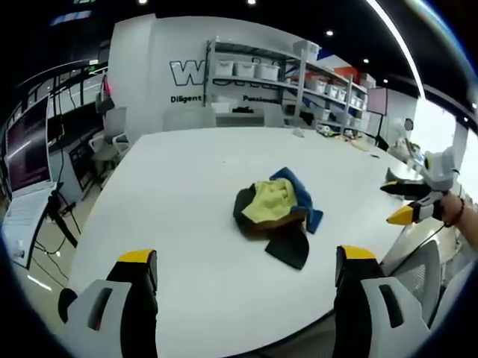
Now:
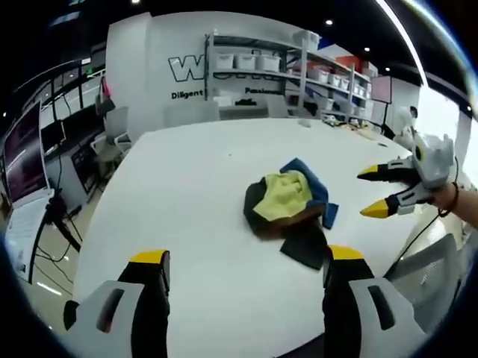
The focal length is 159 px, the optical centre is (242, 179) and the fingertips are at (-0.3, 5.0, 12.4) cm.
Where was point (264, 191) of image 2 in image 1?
[253, 196]
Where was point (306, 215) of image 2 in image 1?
[290, 220]
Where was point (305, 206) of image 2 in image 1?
[290, 211]
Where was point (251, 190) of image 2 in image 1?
[241, 195]
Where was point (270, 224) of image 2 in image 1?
[257, 226]
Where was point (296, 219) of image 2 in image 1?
[281, 223]
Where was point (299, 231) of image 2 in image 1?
[283, 234]
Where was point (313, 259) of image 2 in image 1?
[296, 260]
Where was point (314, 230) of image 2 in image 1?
[298, 233]
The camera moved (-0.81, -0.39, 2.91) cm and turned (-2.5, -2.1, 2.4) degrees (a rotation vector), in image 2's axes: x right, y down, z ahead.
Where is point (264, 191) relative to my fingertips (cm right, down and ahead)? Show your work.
Same point in image 1: (253, 196)
Lens distortion: small
With the camera's turn undone = (253, 196) rotated by (2.5, 2.1, -2.4) degrees = (259, 188)
Disparity in x = 259 - 264 = -5 px, too small to triangulate
Depth: about 34.5 cm
Right of the camera: about 4.9 cm
Down from the camera: about 2.7 cm
Offset = (right, down, depth) - fingertips = (4.9, 2.7, 34.5) - (-0.3, 5.0, 12.4) = (5.2, -2.3, 22.1) cm
Between the fingers? no
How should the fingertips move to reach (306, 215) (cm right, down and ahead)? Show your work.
Same point in image 1: (290, 220)
Lens distortion: small
With the camera's turn undone = (290, 220) rotated by (2.5, 2.1, -2.4) degrees = (297, 211)
Disparity in x = 297 - 306 = -9 px, too small to triangulate
Depth: about 28.6 cm
Right of the camera: about 12.5 cm
Down from the camera: about 7.2 cm
Offset = (right, down, depth) - fingertips = (12.5, 7.2, 28.6) - (-0.3, 5.0, 12.4) = (12.8, 2.2, 16.2) cm
Between the fingers? no
